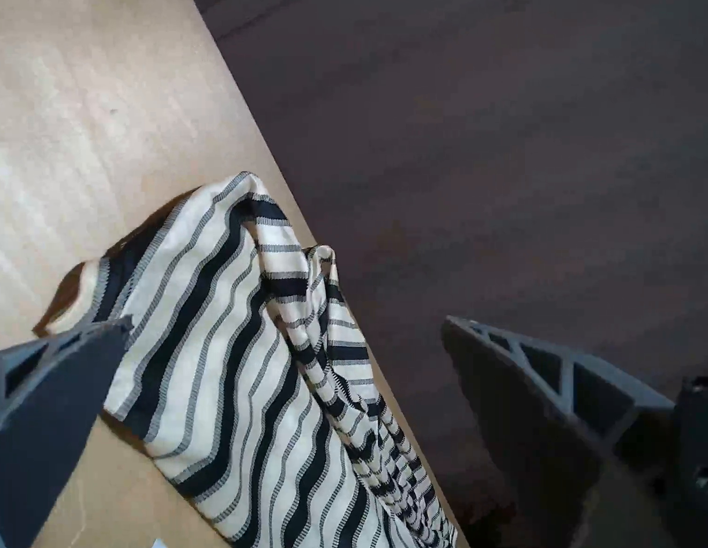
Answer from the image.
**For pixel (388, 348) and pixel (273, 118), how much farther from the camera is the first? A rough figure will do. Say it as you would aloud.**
eleven inches

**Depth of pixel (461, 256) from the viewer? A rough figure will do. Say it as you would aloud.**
forty-two inches

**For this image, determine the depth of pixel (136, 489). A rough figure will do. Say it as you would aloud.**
eight inches

